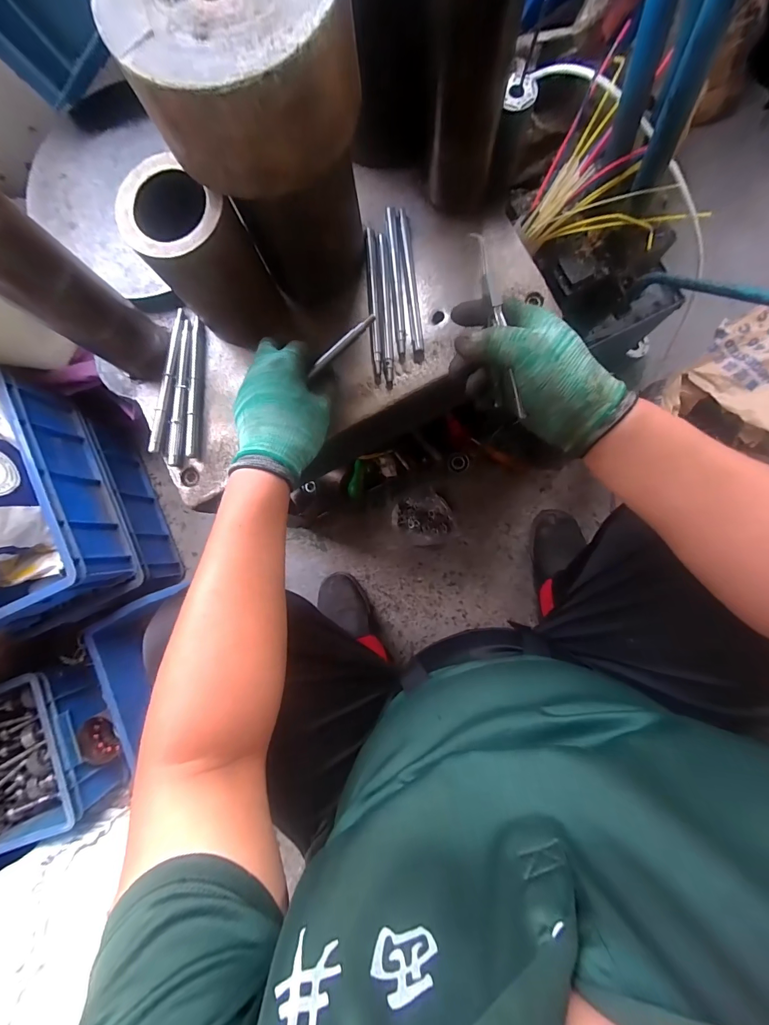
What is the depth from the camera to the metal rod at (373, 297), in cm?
41.9
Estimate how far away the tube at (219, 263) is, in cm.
37.2
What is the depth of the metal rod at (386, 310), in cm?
41.6
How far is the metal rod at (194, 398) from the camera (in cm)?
42.5
